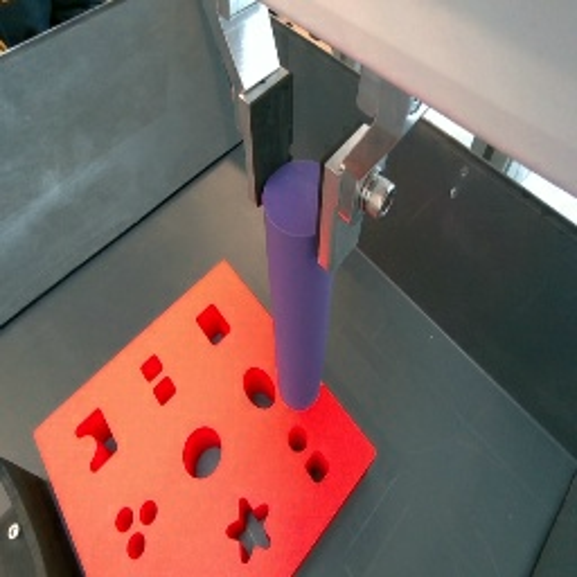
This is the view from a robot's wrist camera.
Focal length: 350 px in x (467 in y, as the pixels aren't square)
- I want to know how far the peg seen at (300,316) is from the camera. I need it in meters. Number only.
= 0.18
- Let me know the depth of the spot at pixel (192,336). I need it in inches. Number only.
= 14
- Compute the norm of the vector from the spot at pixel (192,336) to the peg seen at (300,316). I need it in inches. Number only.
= 8
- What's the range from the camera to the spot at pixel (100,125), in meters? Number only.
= 0.47
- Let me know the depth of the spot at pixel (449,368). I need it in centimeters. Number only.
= 40
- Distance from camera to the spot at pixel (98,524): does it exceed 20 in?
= no
